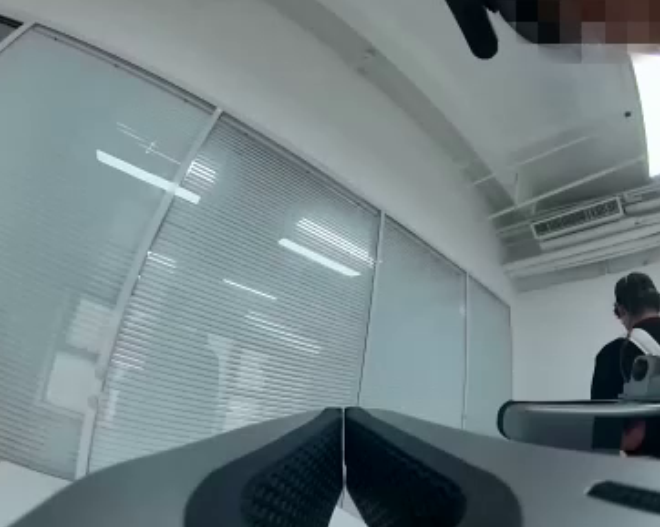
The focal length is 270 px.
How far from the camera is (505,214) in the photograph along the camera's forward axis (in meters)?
2.857

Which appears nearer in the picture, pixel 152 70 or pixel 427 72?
pixel 152 70

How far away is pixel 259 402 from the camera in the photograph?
0.988 metres

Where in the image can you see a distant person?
(639, 349)

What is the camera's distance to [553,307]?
250.3cm

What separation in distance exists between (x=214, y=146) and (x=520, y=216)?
3203mm

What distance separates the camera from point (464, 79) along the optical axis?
1.788 metres

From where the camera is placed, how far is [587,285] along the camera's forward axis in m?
2.300

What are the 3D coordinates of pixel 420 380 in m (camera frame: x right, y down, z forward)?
(0.555, 0.721, 1.557)

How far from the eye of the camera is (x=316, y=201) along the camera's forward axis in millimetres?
1407

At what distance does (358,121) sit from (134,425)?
2023mm

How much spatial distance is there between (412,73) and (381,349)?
200.2 cm

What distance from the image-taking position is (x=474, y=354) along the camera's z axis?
2.045m

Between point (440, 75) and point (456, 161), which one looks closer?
point (440, 75)

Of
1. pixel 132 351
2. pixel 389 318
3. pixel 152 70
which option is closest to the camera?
pixel 132 351

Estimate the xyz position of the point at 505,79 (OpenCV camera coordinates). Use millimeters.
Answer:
(1335, -1453, 1691)

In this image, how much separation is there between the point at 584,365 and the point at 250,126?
11.345 ft

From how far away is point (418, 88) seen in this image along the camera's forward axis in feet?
6.561
